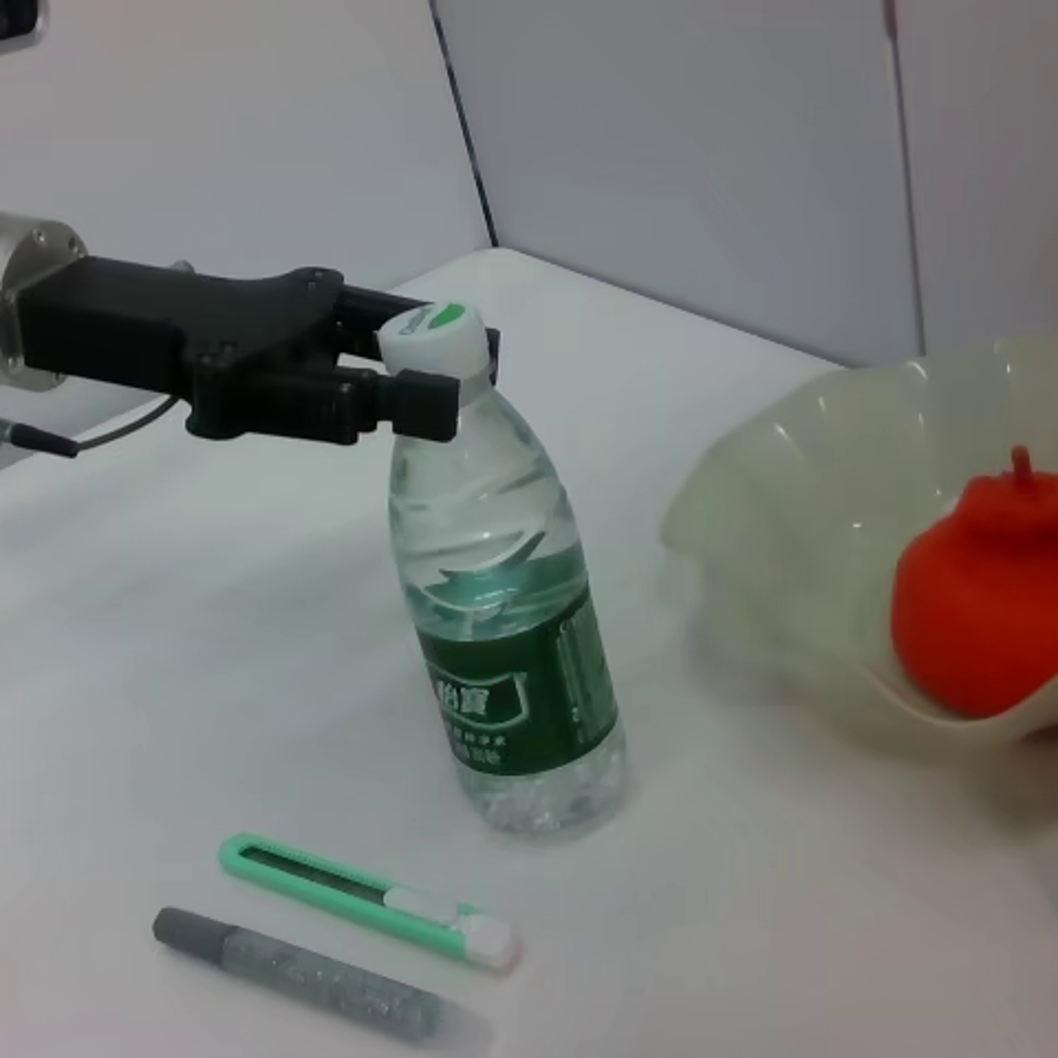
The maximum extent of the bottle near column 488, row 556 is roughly 18.1 cm.
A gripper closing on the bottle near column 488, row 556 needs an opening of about 5.8 cm.
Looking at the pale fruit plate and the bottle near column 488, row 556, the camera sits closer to the bottle.
